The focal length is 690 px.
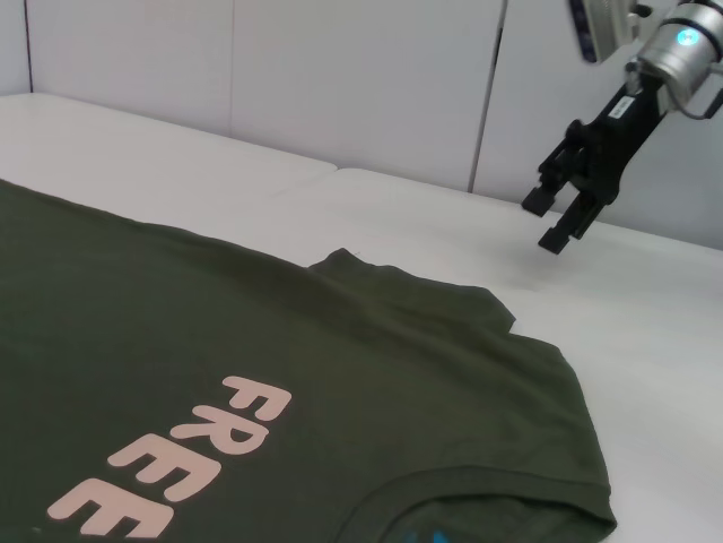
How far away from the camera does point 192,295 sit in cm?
53.4

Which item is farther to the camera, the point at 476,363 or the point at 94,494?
the point at 476,363

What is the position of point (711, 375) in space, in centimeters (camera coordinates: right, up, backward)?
(26.2, -7.3, -51.0)

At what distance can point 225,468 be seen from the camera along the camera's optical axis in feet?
1.18

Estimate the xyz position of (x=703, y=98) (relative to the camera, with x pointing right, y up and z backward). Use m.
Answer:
(0.380, 0.193, -0.755)

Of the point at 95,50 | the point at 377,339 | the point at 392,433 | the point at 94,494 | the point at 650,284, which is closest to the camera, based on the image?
the point at 94,494

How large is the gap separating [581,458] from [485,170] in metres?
0.54

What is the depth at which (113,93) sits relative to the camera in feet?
3.53

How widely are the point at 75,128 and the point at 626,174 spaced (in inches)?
28.53

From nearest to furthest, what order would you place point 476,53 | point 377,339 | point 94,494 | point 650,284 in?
1. point 94,494
2. point 377,339
3. point 650,284
4. point 476,53

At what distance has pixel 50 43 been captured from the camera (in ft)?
3.57

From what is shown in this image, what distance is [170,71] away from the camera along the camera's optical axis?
1020mm

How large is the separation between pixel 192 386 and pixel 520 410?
20.5 cm

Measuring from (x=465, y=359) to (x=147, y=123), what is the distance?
0.73 meters

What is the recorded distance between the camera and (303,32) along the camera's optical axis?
3.000 ft

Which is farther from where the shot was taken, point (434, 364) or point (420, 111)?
point (420, 111)

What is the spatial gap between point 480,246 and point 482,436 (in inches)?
13.41

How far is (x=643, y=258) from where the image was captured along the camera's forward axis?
73.4 centimetres

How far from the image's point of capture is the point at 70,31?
41.95 inches

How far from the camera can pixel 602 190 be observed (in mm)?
594

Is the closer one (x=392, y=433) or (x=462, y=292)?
(x=392, y=433)

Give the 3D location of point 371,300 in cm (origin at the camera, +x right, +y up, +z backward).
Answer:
(1.4, -1.9, -54.7)

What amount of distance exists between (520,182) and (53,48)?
753 millimetres
